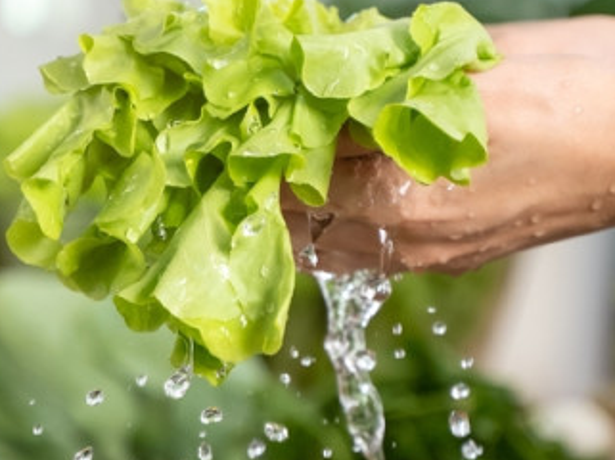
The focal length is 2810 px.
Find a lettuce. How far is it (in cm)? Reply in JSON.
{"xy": [228, 150], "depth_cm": 112.5}
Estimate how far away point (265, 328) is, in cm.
112.5
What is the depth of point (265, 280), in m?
1.120
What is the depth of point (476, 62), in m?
1.140
